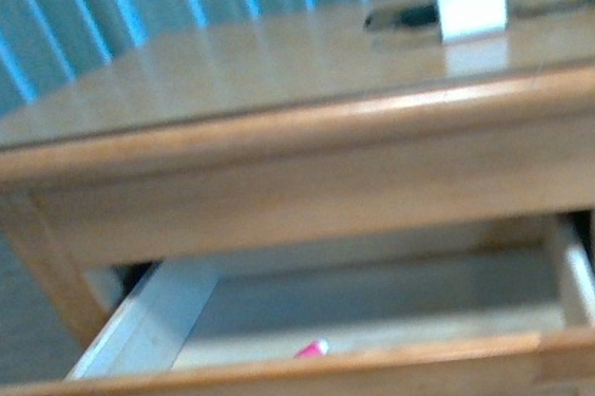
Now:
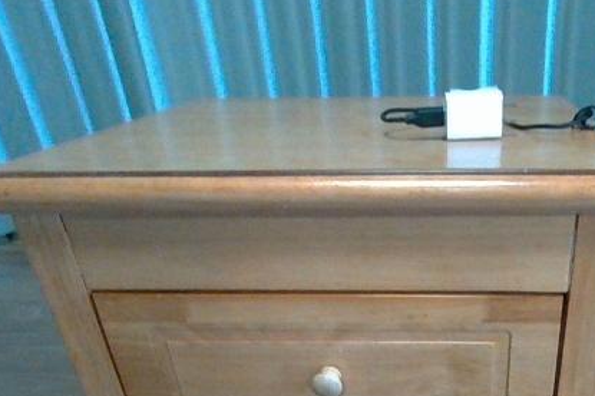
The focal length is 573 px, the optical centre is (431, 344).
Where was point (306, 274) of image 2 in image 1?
[305, 222]
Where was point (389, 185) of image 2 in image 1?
[382, 108]
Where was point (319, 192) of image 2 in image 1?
[303, 128]
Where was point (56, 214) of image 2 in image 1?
[24, 192]
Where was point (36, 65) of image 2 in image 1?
[0, 16]
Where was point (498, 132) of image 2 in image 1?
[501, 21]
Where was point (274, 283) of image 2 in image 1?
[273, 236]
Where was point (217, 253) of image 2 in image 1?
[205, 211]
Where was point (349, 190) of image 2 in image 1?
[337, 120]
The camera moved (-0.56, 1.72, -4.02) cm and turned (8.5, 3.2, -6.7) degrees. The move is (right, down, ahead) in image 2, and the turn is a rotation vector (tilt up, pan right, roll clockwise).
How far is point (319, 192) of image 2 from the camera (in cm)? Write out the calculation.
Match in image 1: (303, 128)
Lens distortion: small
With the camera's turn undone = (303, 128) rotated by (-8.5, -3.2, 6.7) degrees = (296, 204)
Parallax in x = 296 − 319 = -23 px
Pixels from centre = 296 − 431 = -135 px
Depth = (focal length × move right − pixels from centre × move ahead) ÷ parallax = (573 × (-0.56) − (-135) × (-4.02)) ÷ (-23) = (-320.88 − 542.7) ÷ (-23) = -863.58 ÷ (-23) = 37.5 cm
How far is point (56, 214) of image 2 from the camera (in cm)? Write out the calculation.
Match in image 1: (24, 192)
Lens distortion: small
With the camera's turn undone = (24, 192) rotated by (-8.5, -3.2, 6.7) degrees = (5, 228)
Parallax in x = 5 − 56 = -51 px
Pixels from centre = 5 − 431 = -426 px
Depth = (focal length × move right − pixels from centre × move ahead) ÷ parallax = (573 × (-0.56) − (-426) × (-4.02)) ÷ (-51) = (-320.88 − 1712.52) ÷ (-51) = -2033.4 ÷ (-51) = 39.9 cm
